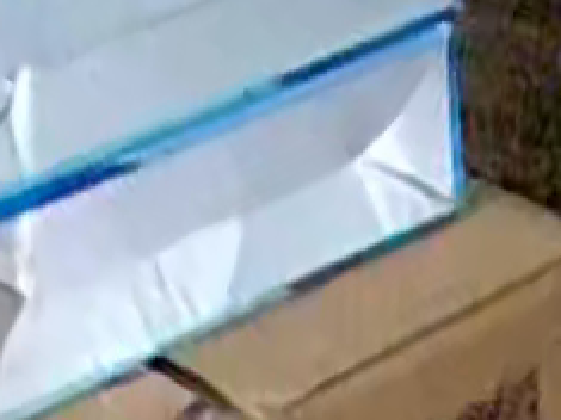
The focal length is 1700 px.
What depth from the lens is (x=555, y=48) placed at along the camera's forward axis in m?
0.639

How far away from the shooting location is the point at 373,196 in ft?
2.057

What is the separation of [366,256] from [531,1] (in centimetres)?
11.2

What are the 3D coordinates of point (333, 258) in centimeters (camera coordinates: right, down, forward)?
(1.9, 1.8, 62.6)

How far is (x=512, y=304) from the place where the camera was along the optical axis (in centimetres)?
60.1

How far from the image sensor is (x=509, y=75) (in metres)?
0.675

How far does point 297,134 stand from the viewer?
60.6cm

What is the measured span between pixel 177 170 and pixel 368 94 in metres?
0.074

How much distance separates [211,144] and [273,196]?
3.2cm

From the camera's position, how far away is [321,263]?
62.3 centimetres

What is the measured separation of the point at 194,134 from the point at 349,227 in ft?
0.233

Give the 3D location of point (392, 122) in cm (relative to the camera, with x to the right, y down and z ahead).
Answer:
(4.1, -3.2, 61.4)

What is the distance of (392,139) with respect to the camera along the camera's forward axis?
617 mm

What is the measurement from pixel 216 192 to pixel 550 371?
13.7 centimetres

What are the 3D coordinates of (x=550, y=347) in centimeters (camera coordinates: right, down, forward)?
(9.7, 4.9, 60.9)

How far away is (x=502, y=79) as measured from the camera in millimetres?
685

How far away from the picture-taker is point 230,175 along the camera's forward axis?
60.5 cm
